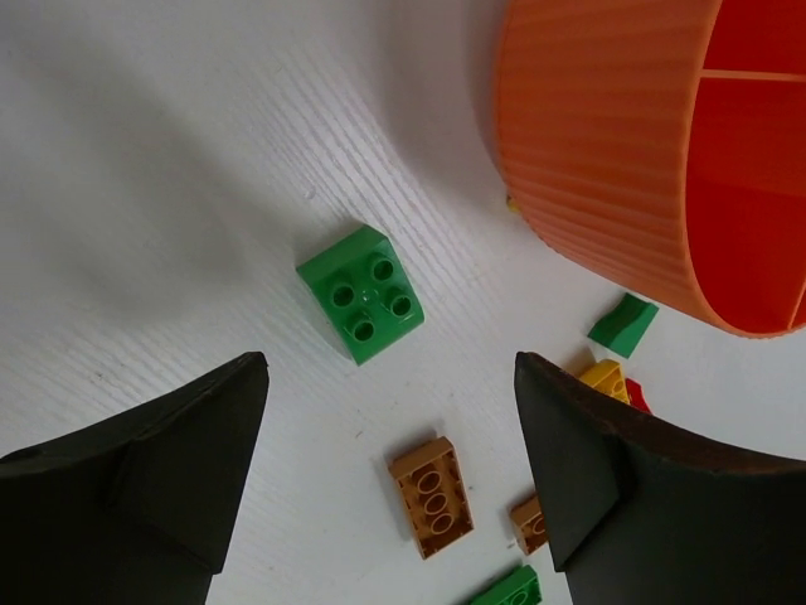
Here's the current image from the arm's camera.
Q: Quick one: is the green brick @ (357, 277) under 7 centimetres wide? Answer yes or no.
A: Yes.
Q: what is distance of the green brick @ (357, 277) to the camera
Measure in centimeters.
A: 16.8 centimetres.
Q: Please tell me the depth of the orange divided bowl @ (650, 116) as seen from the camera. Measure in centimeters.
A: 11.0 centimetres.
Q: how far between the green brick @ (357, 277) and the orange divided bowl @ (650, 116)
Measure in centimeters.
A: 9.8 centimetres.
